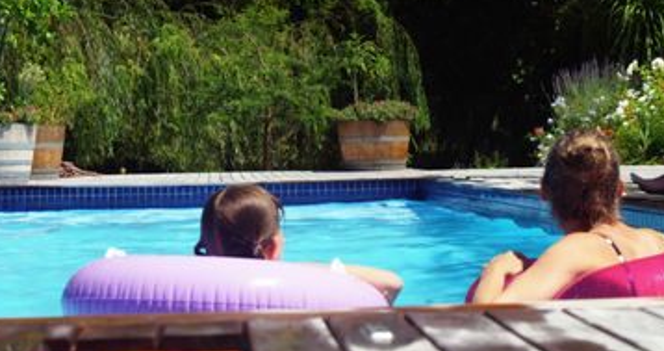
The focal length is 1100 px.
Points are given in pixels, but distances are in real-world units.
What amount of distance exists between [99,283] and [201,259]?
239 mm

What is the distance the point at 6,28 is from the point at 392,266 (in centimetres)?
463

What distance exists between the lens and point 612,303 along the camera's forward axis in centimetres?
222

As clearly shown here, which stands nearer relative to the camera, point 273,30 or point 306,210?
point 306,210

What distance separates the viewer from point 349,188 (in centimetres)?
954

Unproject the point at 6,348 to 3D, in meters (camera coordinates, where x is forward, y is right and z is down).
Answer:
(1.84, -0.53, 0.28)

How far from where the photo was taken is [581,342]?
1844 mm

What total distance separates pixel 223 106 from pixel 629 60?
16.0ft

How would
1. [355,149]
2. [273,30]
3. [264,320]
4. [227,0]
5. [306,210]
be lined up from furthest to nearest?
1. [227,0]
2. [273,30]
3. [355,149]
4. [306,210]
5. [264,320]

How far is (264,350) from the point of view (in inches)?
70.8

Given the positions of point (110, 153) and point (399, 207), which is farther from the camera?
point (110, 153)

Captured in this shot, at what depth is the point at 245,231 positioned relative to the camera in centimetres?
281

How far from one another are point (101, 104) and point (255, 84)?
1738 mm

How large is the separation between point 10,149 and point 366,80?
4748mm

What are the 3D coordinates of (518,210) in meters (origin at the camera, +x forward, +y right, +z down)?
(6.94, 1.18, 0.22)

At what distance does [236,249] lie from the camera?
2844 millimetres

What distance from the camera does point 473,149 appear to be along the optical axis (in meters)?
16.2

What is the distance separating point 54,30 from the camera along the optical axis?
1109 cm

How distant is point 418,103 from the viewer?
12.7m

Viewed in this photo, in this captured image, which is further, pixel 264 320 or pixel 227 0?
pixel 227 0

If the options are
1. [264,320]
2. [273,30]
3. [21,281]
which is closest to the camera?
[264,320]

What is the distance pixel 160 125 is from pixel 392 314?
9.80 m

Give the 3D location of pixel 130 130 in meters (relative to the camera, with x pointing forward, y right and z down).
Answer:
(11.64, -2.11, -0.47)
